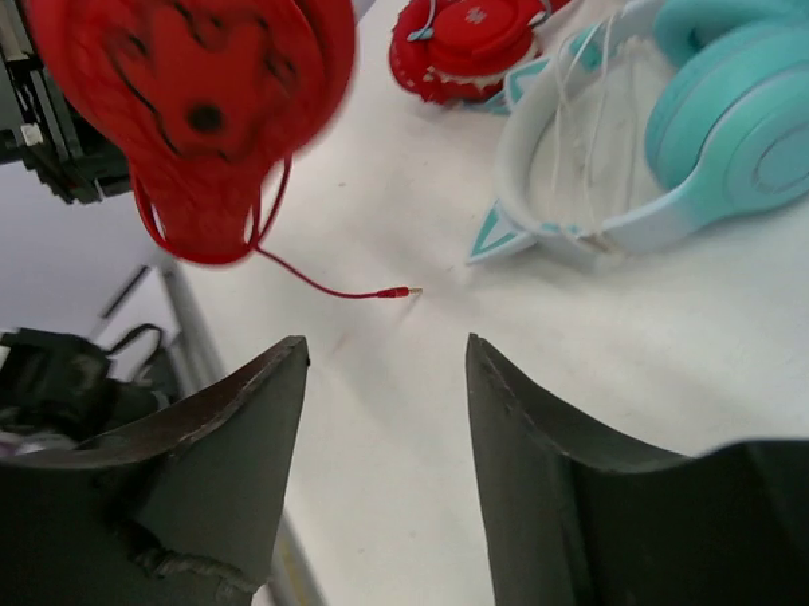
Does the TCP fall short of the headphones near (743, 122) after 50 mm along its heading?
Yes

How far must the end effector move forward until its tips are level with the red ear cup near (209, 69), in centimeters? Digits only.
4.3

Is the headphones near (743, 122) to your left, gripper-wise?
No

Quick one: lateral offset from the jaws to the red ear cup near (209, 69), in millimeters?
left 43

